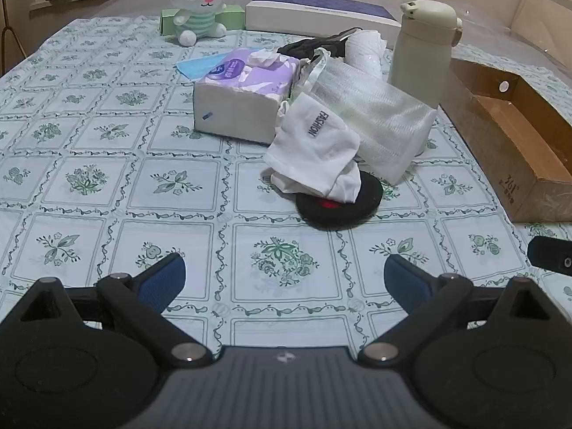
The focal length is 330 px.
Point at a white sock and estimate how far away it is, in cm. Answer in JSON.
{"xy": [316, 150], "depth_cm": 30.7}
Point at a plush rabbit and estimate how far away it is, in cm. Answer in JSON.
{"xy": [200, 1], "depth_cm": 54.9}
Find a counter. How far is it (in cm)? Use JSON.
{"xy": [74, 181], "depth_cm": 29.3}
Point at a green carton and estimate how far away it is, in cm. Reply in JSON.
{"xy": [233, 18], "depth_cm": 67.4}
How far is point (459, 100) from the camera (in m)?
0.43
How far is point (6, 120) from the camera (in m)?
0.36
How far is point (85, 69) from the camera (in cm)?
48.8
